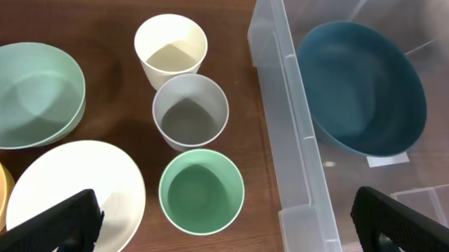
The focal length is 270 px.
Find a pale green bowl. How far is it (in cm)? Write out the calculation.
Location: (22, 96)
Edge pixels: (25, 42), (25, 147)
Apparent span = 147 - 42 = 105 px
True span ≈ 11.6 cm
Depth = focal length × true span / apparent span = 270 × 11.6 / 105 = 29.8 cm
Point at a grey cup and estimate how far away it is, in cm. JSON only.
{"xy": [191, 111], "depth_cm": 34.6}
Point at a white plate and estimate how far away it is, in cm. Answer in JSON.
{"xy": [79, 167], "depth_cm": 28.6}
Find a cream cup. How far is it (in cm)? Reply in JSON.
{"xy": [171, 49], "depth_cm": 35.0}
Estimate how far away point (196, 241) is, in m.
0.302
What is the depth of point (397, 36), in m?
0.431
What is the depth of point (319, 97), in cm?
39.9
